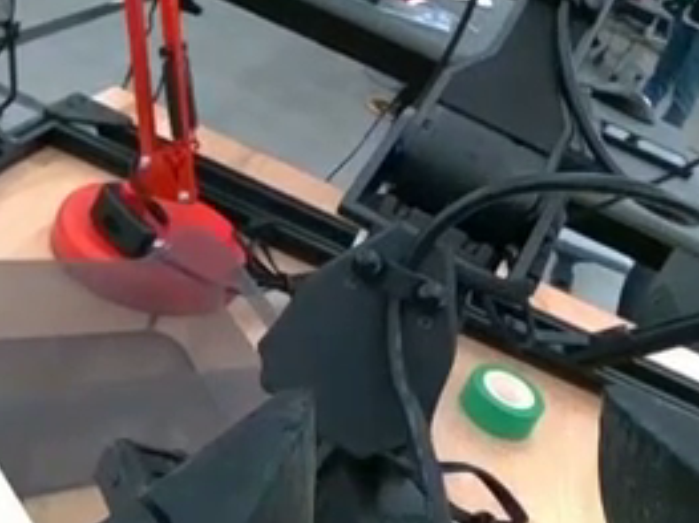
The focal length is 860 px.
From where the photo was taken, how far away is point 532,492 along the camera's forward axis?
602mm

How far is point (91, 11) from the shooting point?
3637mm

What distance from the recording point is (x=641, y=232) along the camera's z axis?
102.3 centimetres

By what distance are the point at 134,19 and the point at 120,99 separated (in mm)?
272

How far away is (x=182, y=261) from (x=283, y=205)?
0.226 metres

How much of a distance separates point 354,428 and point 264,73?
3.336 meters

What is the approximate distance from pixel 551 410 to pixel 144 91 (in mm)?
406

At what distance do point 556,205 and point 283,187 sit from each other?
0.523 meters

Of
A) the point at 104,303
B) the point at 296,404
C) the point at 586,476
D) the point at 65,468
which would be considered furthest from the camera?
the point at 586,476

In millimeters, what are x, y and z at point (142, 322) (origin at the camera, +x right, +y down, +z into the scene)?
(-141, 42, 591)

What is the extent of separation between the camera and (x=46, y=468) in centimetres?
46.0

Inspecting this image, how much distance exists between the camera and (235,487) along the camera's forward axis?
7.7 centimetres

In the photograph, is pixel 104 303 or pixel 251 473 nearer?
pixel 251 473

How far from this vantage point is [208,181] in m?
0.793

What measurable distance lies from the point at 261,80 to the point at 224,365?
9.755 feet

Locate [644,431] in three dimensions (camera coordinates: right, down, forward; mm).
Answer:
(31, 18, 89)

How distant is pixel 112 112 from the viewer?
81.8cm

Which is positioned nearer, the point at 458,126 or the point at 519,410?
the point at 458,126

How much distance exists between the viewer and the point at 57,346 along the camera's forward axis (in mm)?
548

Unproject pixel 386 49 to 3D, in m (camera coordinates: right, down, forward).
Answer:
(0.044, -0.251, 1.018)

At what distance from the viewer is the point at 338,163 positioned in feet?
9.935

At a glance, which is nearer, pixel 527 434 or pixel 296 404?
pixel 296 404

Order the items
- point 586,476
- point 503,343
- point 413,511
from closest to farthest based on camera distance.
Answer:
point 413,511, point 586,476, point 503,343
